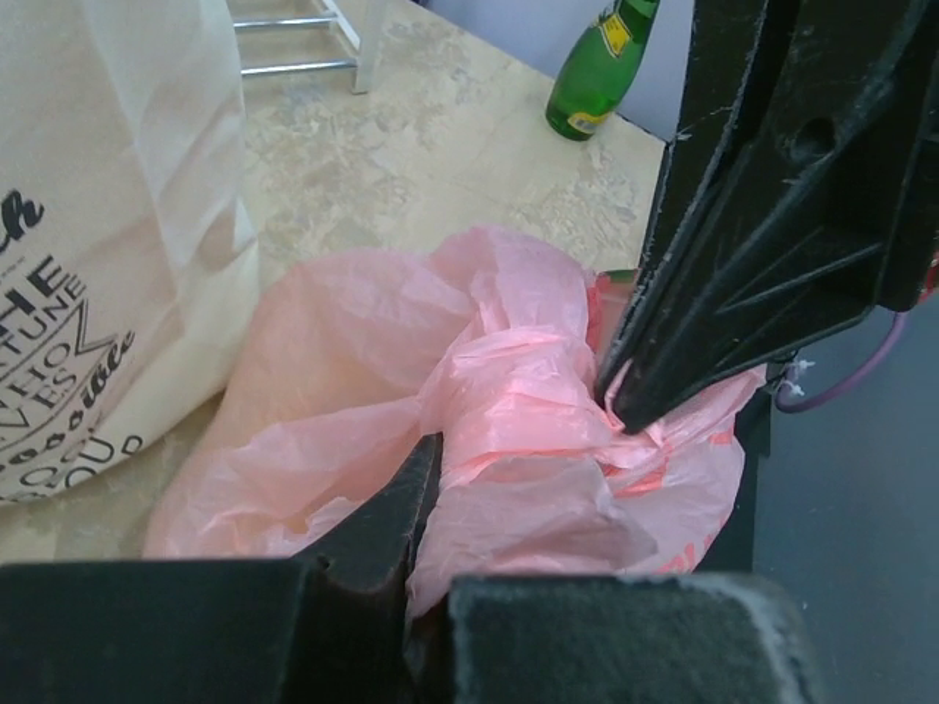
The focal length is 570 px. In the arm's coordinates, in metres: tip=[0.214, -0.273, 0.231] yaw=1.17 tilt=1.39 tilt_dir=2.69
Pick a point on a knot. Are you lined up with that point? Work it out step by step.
Knot: at (514, 408)
Spot straight below the gripper: (447, 450)
Gap right in the image ≈ 0.007 m
Gap up in the image ≈ 0.000 m
Image right, in the arm's axes = (cos(yaw), sin(yaw)) = (cos(1.17), sin(1.17)) = (0.390, 0.921)
Image up, in the arm's axes = (-sin(yaw), cos(yaw)) = (-0.921, 0.390)
Move = gap right * image right + gap up * image up = 0.007 * (0.390, 0.921) + 0.000 * (-0.921, 0.390) = (0.003, 0.006) m
Target = tip + move = (0.214, -0.273) + (0.003, 0.006) = (0.217, -0.267) m
Length of the move = sqrt(0.003^2 + 0.006^2) = 0.007 m
Lined up (within 0.02 m)? 0.007 < 0.02, so yes
